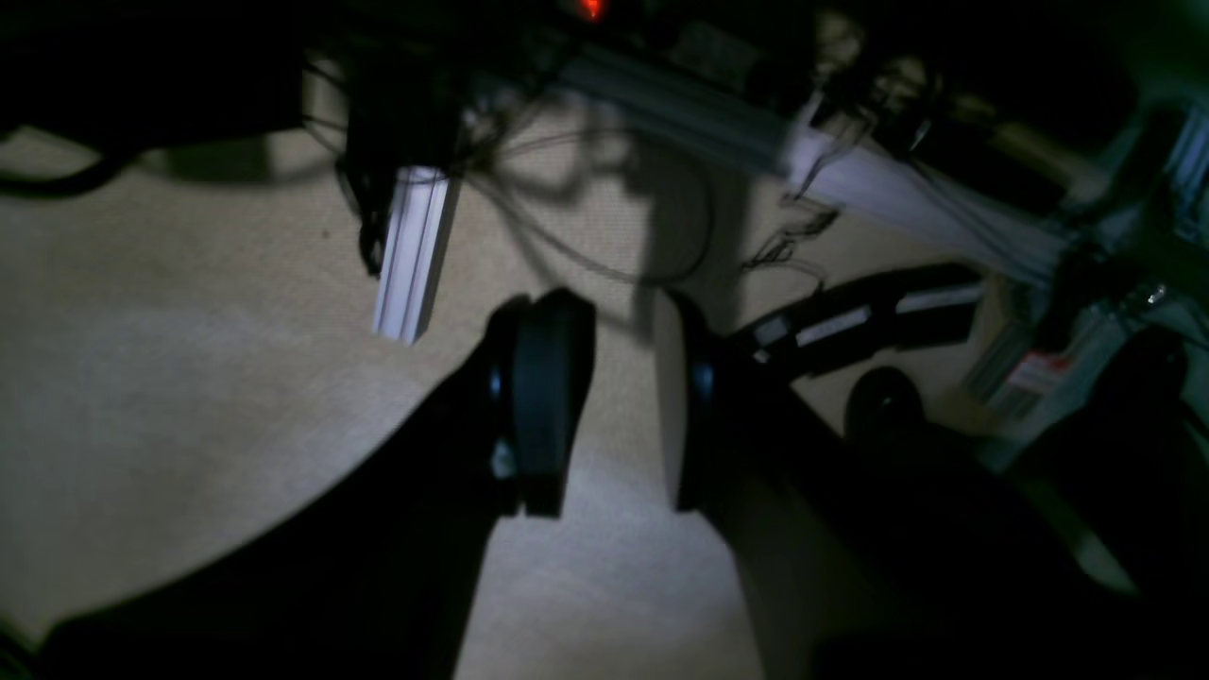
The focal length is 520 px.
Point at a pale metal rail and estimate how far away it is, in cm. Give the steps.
Location: (411, 249)
Endpoints: (384, 247), (443, 260)
Span in the image = sqrt((443 - 384)**2 + (260 - 247)**2) = 60 px
Physical span ~ 6.1 cm
Depth = focal length * physical span / span in the image = 520 * 6.1 / 60 = 52.9 cm
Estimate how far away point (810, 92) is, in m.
0.44
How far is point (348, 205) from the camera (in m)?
0.52
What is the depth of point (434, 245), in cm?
53.0
